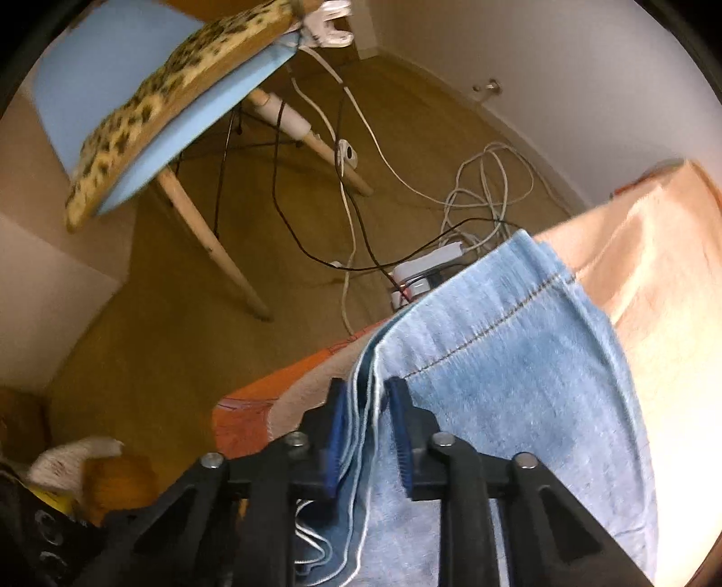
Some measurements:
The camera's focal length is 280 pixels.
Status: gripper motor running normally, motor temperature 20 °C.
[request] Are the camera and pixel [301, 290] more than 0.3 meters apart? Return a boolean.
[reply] True
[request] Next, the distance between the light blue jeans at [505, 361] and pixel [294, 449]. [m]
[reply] 0.090 meters.
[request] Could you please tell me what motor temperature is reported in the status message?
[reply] The reported motor temperature is 20 °C.
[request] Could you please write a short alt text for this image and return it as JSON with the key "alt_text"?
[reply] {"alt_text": "A black robotic gripper holding folded light blue denim, with cables on the floor behind it"}
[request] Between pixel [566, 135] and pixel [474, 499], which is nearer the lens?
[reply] Pixel [474, 499].
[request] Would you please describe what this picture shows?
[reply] A black two-fingered gripper is grasping a piece of folded light blue denim, with cables, a power strip and a blue seat with wooden legs on the floor beyond it.
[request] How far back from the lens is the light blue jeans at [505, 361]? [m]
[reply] 0.108 meters.
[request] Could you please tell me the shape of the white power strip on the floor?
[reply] The power strip is a long, narrow rectangular block.
